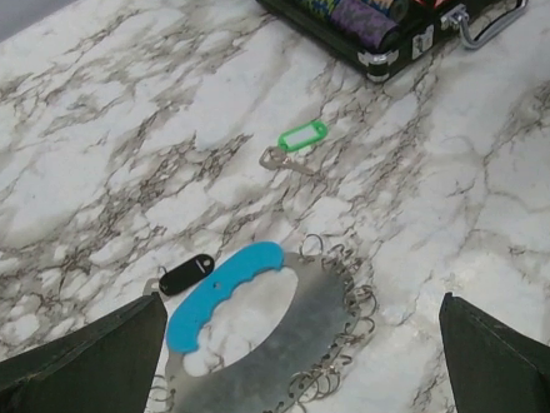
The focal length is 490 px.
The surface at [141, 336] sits 13.3 cm from the camera.
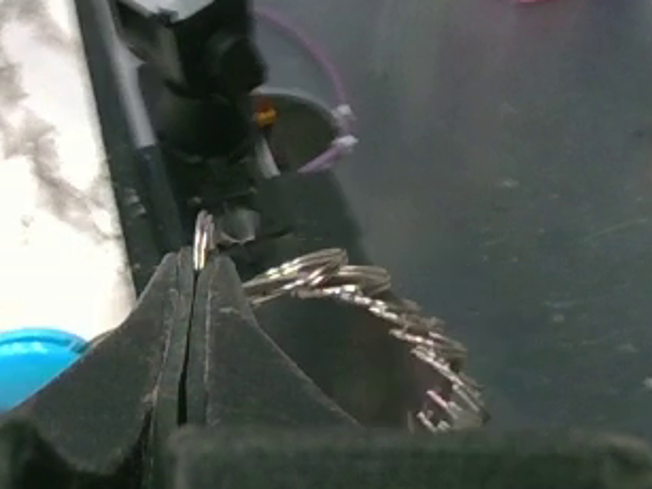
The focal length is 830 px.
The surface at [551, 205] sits 59.7 cm from the camera.
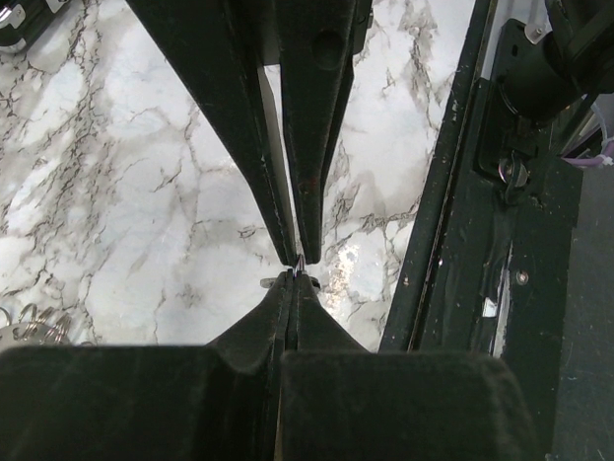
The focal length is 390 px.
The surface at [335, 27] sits 8.5 cm from the camera.
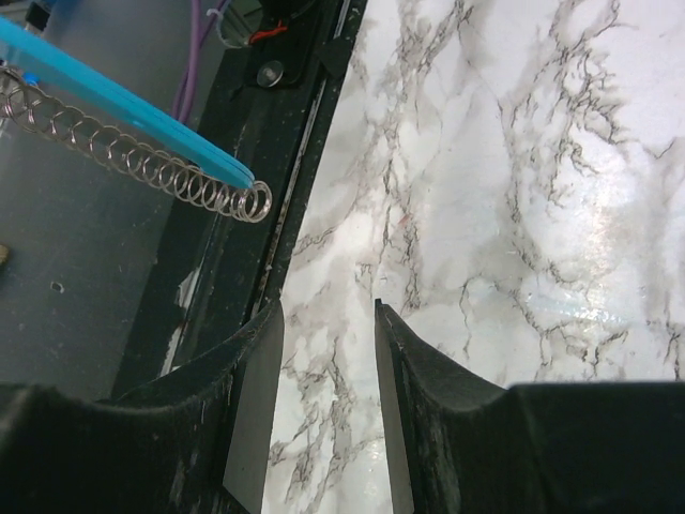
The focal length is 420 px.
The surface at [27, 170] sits 55.3 cm from the camera.
